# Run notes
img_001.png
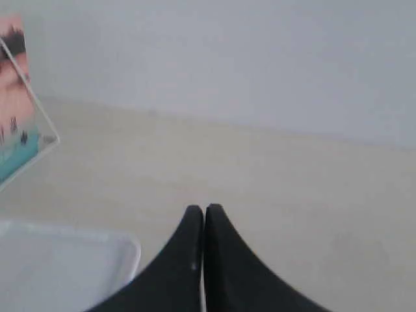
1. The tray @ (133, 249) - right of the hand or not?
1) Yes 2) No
2
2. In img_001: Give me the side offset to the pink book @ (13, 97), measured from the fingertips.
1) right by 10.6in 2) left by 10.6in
2
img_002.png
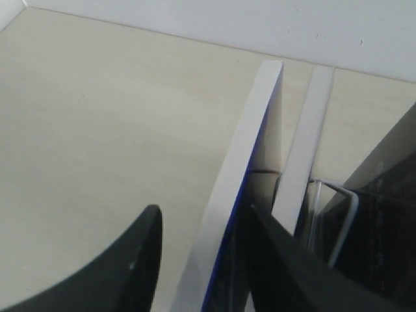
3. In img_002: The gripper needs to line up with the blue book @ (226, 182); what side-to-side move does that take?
right by 0.4in
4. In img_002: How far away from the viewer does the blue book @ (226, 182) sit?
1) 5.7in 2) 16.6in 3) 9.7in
1
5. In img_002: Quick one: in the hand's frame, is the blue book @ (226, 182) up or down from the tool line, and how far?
up by 0.2in
